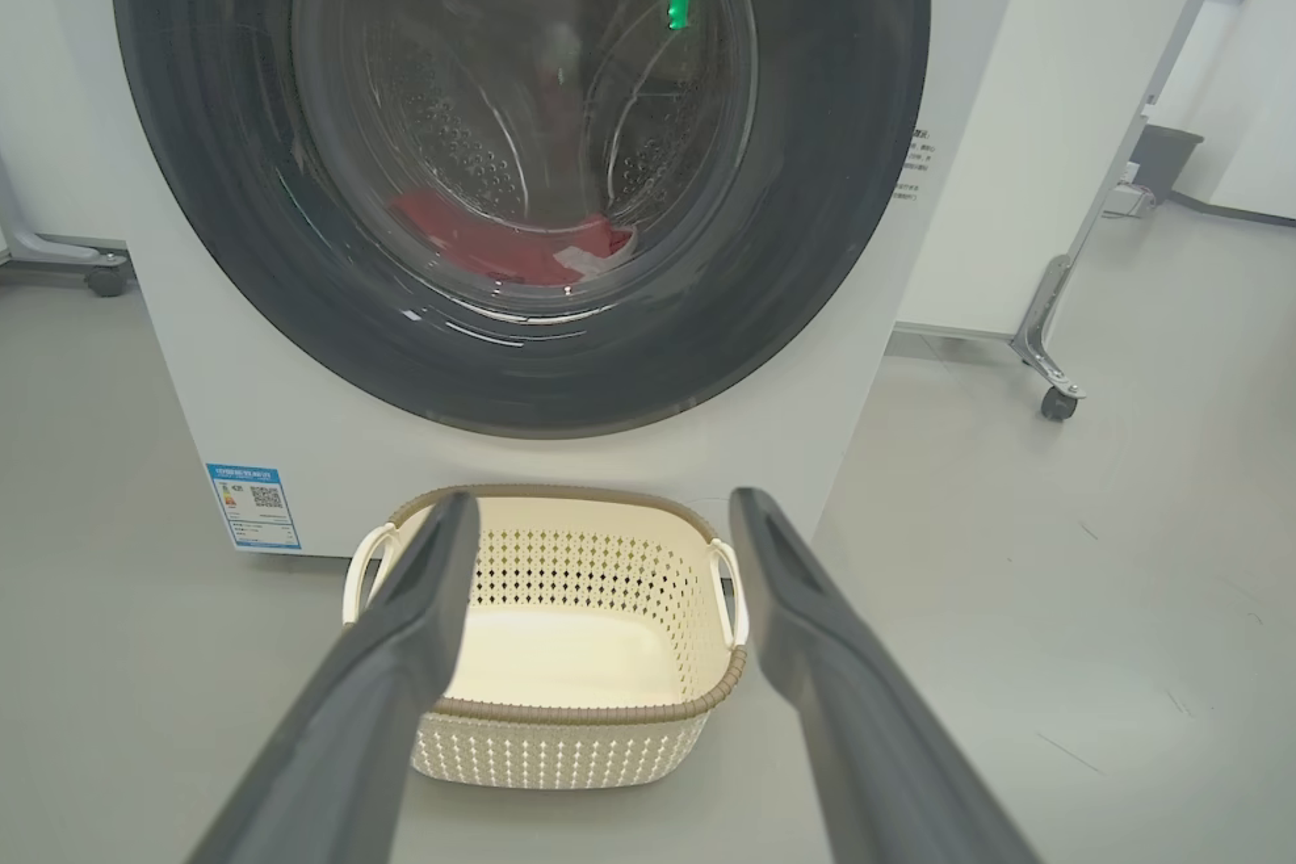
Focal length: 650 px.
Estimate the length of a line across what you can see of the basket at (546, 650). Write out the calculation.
Actual span ≈ 23.6 cm
Endpoints: (546, 487), (546, 788)
Span in pixels = 788 − 487 = 301 px
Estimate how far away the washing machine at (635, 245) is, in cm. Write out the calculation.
Actual span ≈ 56.6 cm
Endpoints: (129, 245), (919, 245)
Span in pixels = 919 − 129 = 790 px
Depth = focal length × actual span ÷ span in pixels = 650 × 56.6 ÷ 790 = 46.6 cm
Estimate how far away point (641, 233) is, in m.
0.487
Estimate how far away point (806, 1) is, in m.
0.349
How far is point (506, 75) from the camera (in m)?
0.460
